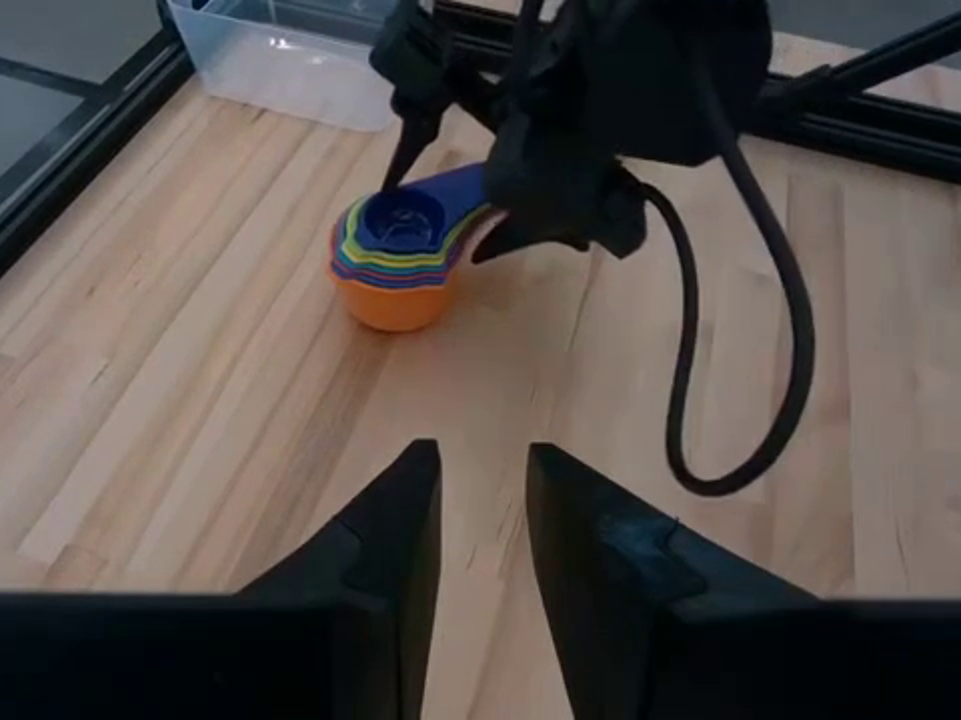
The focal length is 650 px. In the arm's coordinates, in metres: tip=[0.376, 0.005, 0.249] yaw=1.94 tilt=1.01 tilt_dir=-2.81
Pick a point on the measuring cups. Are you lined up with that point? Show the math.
Measuring cups: at (401, 253)
Spot straight below the gripper: below the image
Error right in the image ≈ -0.022 m
Error up in the image ≈ 0.238 m
Image right, in the arm's axes = (cos(yaw), sin(yaw)) = (cos(1.94), sin(1.94)) = (-0.361, 0.933)
Image up, in the arm's axes = (-sin(yaw), cos(yaw)) = (-0.933, -0.361)
Move = error right × image right + error up × image up = -0.022 × (-0.361, 0.933) + 0.238 × (-0.933, -0.361) = (-0.214, -0.106) m
New position = tip + move = (0.376, 0.005) + (-0.214, -0.106) = (0.162, -0.101) m
Length of the move = √((-0.214)² + (-0.106)²) = 0.239 m
Lined up (within 0.02 m)? 0.239 ≥ 0.02, so no
